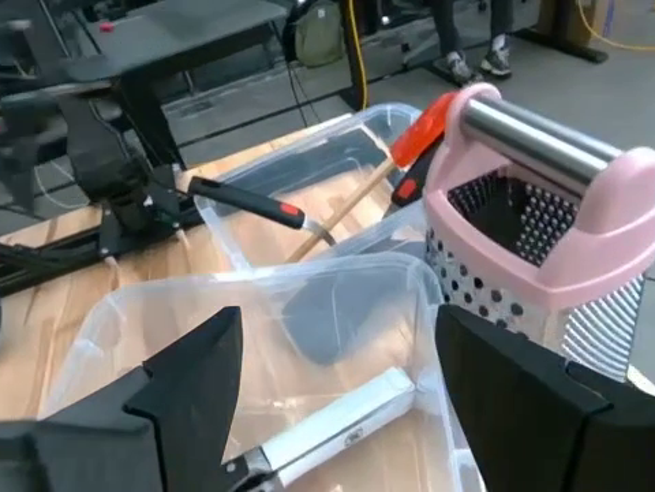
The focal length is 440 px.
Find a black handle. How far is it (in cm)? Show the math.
Location: (276, 211)
Edge pixels: (191, 182), (304, 220)
Apparent size = sqrt((304 - 191)^2 + (220 - 182)^2) = 119 px
Physical size ≈ 12.0 cm
Depth = focal length * physical size / apparent size = 440 * 12.0 / 119 = 44.4 cm
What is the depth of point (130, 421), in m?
0.055
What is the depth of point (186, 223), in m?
0.675
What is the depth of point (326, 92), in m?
3.331
